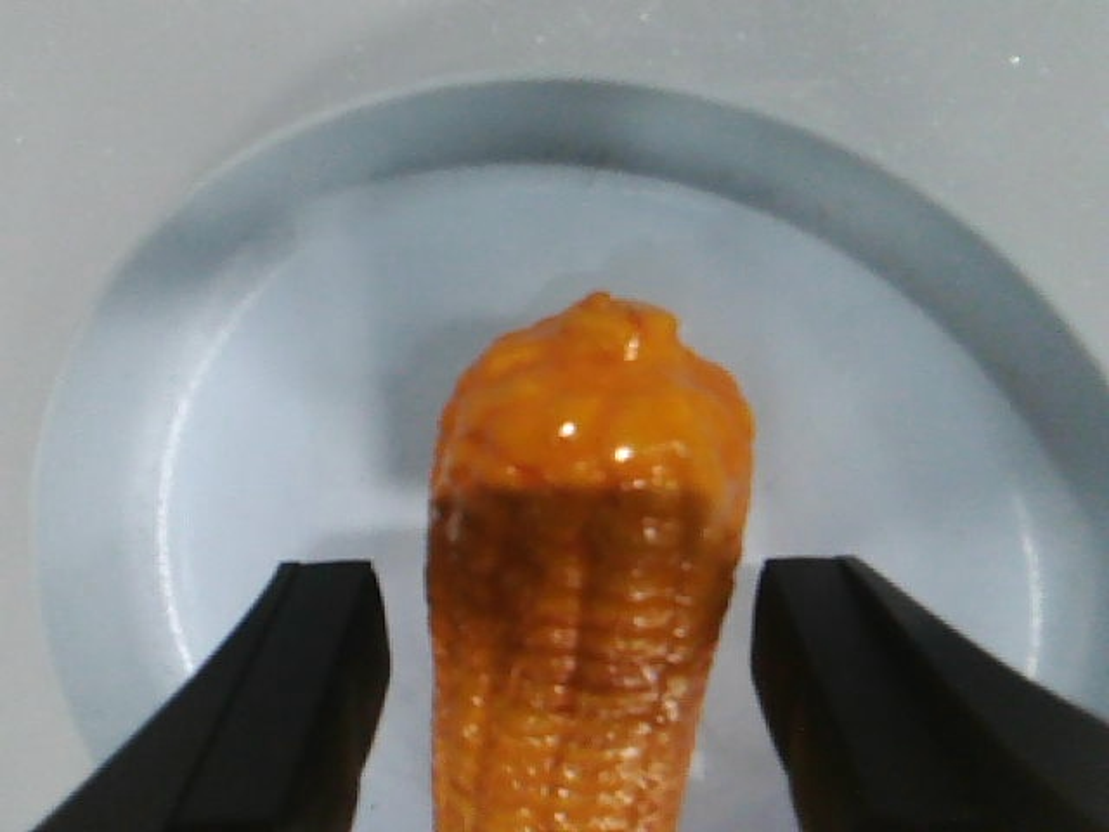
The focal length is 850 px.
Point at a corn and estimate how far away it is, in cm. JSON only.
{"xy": [591, 477], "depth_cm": 10.3}
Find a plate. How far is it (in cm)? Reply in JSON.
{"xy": [267, 363], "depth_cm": 14.6}
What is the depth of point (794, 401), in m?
0.132
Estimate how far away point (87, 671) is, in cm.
15.6
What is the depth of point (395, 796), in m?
0.169
